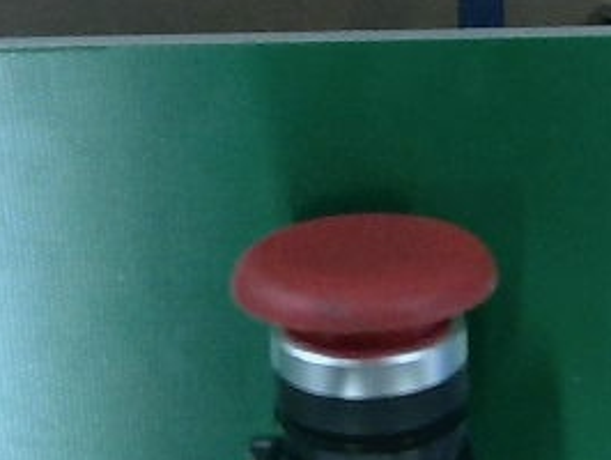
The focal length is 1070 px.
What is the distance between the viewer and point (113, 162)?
17.9cm

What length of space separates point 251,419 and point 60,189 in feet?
0.17

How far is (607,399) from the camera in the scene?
7.22 inches

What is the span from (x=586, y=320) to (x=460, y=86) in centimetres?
4.6

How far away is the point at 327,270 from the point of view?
16.2 centimetres

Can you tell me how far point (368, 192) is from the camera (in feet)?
0.58

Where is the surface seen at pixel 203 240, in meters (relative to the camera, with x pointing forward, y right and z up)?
(0.182, -0.017, -0.002)

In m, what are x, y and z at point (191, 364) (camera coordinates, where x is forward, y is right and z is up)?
(0.187, -0.019, -0.023)

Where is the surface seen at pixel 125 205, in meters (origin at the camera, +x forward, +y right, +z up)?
(0.181, -0.030, 0.004)

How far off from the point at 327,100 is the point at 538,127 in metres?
0.04

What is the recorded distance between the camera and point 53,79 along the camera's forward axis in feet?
0.58

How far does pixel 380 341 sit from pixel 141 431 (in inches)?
2.09

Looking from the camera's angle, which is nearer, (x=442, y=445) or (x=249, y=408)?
(x=442, y=445)

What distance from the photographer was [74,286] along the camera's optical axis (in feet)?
0.61

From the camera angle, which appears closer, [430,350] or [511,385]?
[430,350]

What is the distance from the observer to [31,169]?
180mm

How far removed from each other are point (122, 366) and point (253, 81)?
0.05 metres

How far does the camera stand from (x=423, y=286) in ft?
0.52

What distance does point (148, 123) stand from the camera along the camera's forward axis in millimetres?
177

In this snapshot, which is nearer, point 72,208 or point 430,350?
point 430,350

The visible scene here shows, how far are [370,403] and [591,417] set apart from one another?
0.05m
